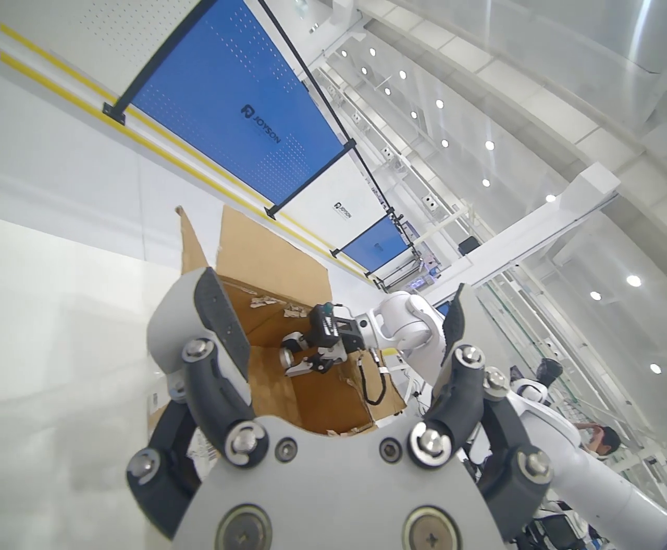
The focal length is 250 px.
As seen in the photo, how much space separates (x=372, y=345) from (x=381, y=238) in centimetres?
387.1

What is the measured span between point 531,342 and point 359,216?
5948mm

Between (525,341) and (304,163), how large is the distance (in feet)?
23.103

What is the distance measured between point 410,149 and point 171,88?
21.714 ft

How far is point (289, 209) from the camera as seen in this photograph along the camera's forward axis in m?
2.862

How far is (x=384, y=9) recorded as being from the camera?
5.561 meters

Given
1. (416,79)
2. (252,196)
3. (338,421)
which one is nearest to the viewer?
(338,421)

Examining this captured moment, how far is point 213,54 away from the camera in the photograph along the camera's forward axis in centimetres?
146.0

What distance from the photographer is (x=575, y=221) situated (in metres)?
4.405

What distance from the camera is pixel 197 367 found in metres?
0.073

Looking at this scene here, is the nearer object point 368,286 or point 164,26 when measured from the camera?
point 164,26

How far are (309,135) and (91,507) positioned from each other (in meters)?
2.462

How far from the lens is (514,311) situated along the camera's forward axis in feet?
21.407

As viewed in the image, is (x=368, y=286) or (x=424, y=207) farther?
(x=424, y=207)

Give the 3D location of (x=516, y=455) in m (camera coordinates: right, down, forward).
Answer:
(0.049, 0.050, 0.065)

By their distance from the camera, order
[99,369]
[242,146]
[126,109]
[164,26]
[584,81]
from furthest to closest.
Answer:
[584,81] > [242,146] > [126,109] > [164,26] > [99,369]

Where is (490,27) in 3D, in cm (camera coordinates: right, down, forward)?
(312.2, -512.6, 463.5)

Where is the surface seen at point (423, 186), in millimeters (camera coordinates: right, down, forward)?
(2275, -2412, 6654)

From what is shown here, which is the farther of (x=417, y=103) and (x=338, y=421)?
(x=417, y=103)

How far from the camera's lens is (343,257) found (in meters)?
4.183

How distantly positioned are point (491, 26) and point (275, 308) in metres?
7.400

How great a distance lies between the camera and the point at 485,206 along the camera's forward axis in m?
6.321

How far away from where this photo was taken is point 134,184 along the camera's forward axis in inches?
53.60
